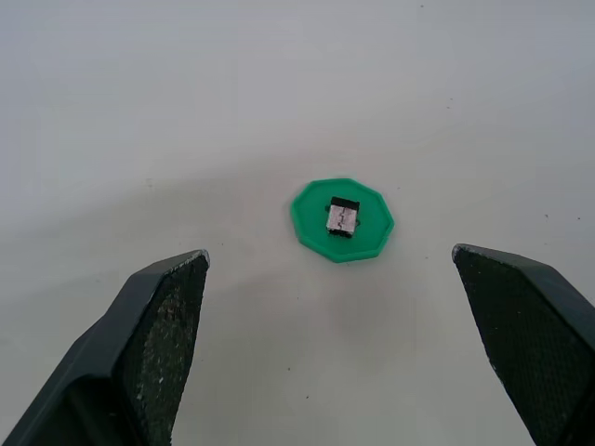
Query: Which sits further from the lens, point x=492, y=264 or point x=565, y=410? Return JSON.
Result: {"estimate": "point x=492, y=264"}
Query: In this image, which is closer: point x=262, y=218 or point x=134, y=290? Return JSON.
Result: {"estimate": "point x=134, y=290"}
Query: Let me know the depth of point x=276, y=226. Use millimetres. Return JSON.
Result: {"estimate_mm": 171}
